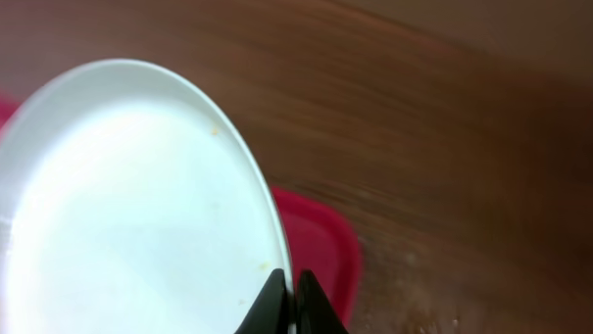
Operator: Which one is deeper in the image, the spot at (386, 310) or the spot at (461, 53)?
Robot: the spot at (461, 53)
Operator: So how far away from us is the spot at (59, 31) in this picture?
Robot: 0.315 m
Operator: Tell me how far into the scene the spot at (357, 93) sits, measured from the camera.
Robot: 0.345 m
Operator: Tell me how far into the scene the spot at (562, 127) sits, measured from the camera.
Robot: 0.371 m
